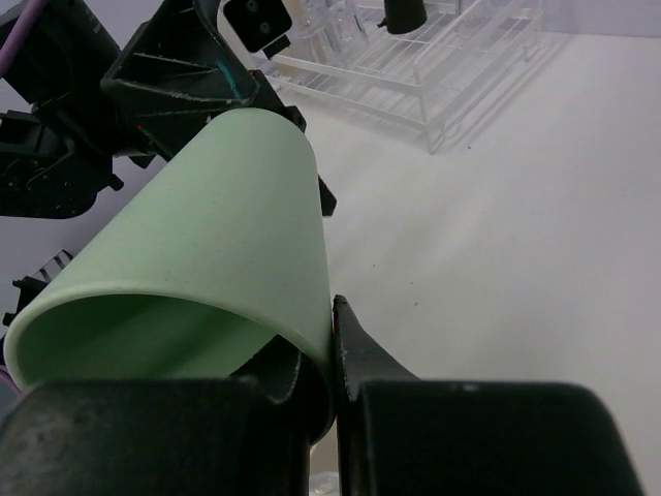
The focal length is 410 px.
How far off is the point at (171, 400) from the point at (497, 22)? Give it in centimetres.
Answer:
72.4 centimeters
Tell me the distance from the viewpoint to the point at (631, 378). Give it in centimetres.
Answer:
31.8 centimeters
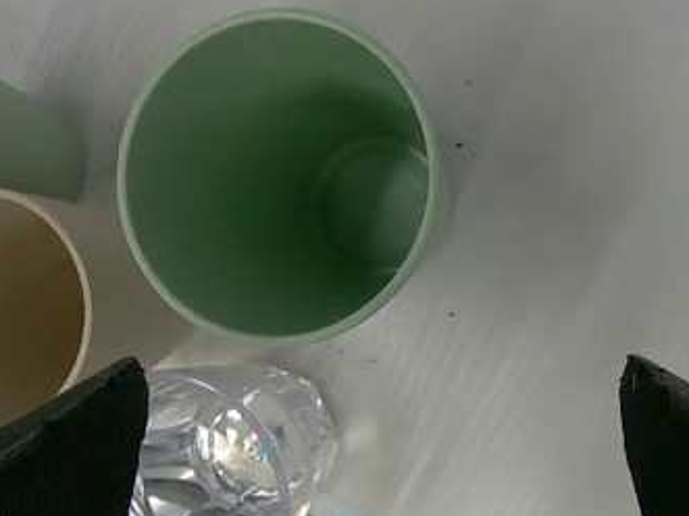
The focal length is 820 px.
How far off is the point at (225, 392) from the point at (159, 404)? Give it in centimetres.
Answer:
4.0 centimeters
Tell me the distance from the viewpoint to the point at (55, 298). Give it in centimetres.
Answer:
33.8 centimeters
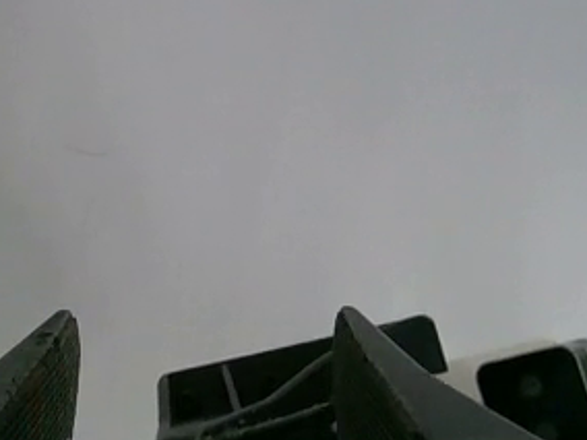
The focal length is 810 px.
How far off is the point at (340, 110) from the point at (379, 42)? Give it in centimetres.
Answer:
7.6 centimeters
Tell me the distance from the viewpoint to the point at (133, 143). Give it in centimetres.
Answer:
77.0 centimeters
